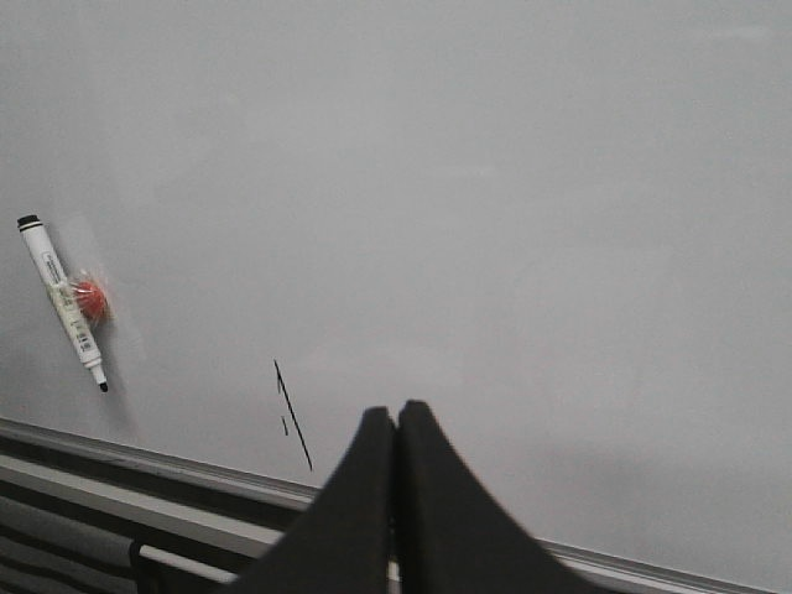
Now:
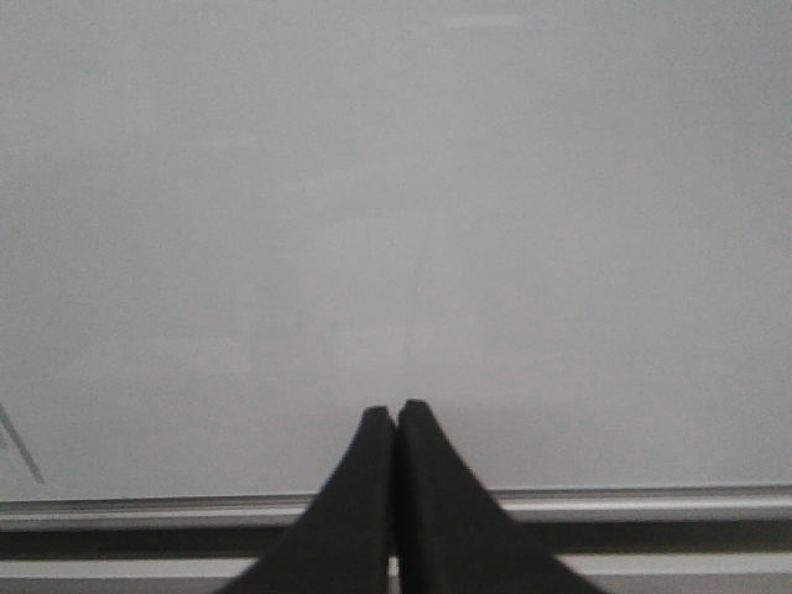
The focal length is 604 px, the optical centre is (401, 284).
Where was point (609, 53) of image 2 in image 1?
out of view
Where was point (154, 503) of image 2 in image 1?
hidden
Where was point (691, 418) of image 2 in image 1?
out of view
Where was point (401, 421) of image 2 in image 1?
on the gripper
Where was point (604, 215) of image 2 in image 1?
out of view
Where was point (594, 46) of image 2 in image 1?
out of view
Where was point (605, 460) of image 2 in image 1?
out of view
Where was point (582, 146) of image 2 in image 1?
out of view
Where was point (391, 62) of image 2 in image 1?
[691, 132]
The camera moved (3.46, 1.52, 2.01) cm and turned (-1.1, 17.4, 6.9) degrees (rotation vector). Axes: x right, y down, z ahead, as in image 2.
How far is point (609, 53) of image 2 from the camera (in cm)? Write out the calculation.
Same point in image 1: out of view, so can't triangulate
Depth ≈ 23.7 cm
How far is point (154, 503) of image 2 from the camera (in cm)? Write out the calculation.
Same point in image 1: hidden, so can't triangulate
Depth ≈ 36.0 cm
